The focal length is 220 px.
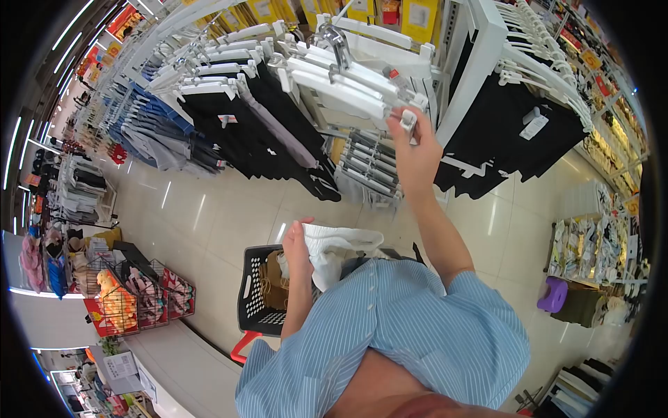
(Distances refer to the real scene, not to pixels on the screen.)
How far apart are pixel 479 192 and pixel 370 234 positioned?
2.055ft

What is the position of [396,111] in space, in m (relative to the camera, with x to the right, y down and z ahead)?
(0.101, -0.149, 0.292)

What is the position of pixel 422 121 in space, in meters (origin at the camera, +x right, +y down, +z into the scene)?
(0.128, -0.120, 0.259)

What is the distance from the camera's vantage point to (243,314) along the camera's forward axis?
0.97m

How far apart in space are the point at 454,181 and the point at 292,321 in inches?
32.38

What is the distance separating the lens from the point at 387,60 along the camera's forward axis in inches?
15.62

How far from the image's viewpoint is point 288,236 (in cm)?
43.6

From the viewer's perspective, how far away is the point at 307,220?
45.5cm

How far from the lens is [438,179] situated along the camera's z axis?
0.91m

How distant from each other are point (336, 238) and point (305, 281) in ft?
0.41

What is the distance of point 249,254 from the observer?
1121 mm

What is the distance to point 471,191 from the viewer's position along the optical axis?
83.3 cm

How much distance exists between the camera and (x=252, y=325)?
37.30 inches

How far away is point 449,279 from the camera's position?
0.37m

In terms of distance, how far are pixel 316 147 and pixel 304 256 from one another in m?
0.51

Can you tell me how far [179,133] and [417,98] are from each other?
1.22m

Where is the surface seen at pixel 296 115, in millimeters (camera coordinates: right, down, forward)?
(-104, -291, 619)
